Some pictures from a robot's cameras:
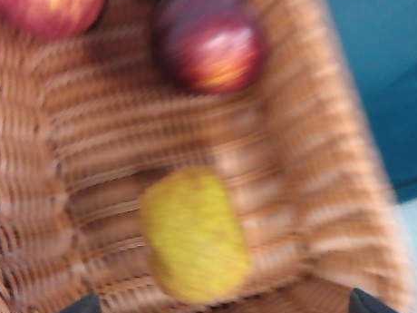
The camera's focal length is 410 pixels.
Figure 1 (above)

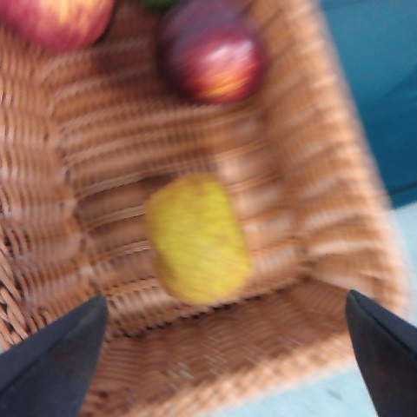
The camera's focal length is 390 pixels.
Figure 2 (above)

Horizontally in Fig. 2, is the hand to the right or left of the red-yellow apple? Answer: right
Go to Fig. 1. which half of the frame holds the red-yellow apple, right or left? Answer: left
